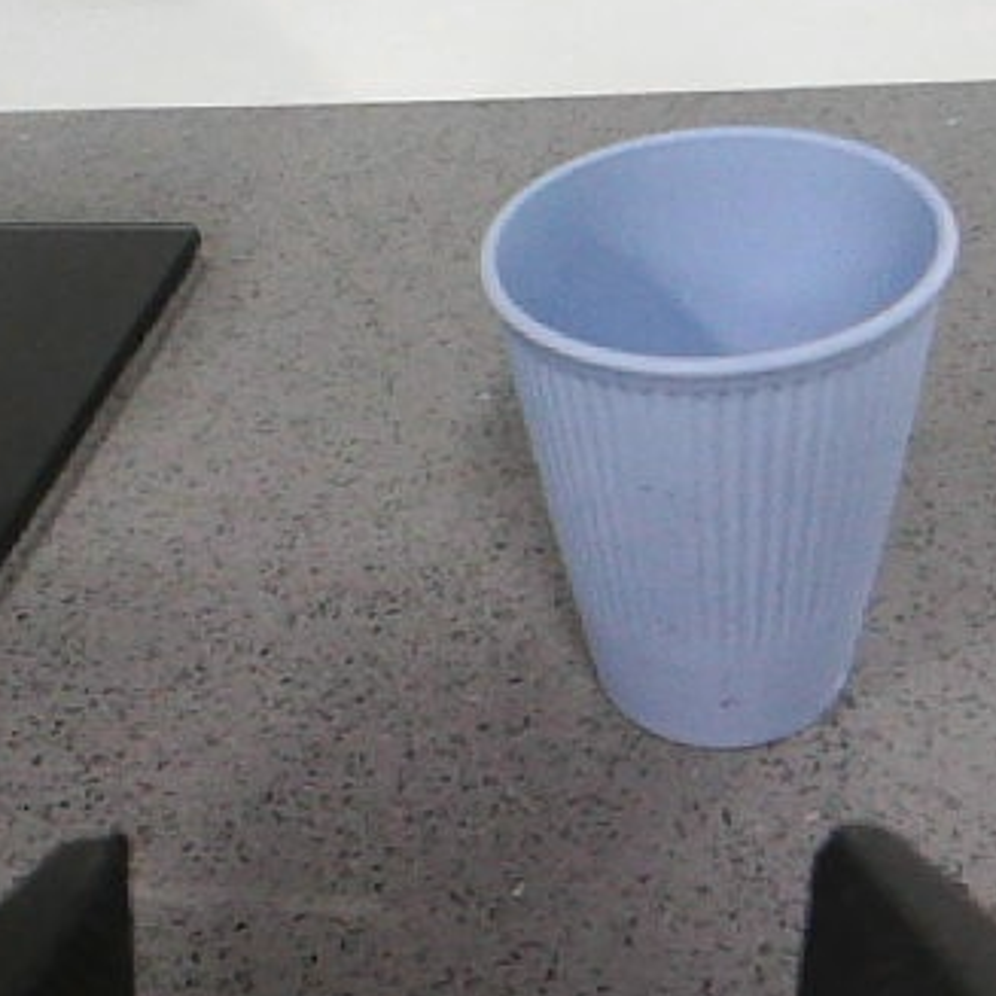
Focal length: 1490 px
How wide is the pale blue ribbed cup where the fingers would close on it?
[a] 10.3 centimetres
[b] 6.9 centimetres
b
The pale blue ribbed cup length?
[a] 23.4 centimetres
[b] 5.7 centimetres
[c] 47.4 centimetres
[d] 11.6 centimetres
d
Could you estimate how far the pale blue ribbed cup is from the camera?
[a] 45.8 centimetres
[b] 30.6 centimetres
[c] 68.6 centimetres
b
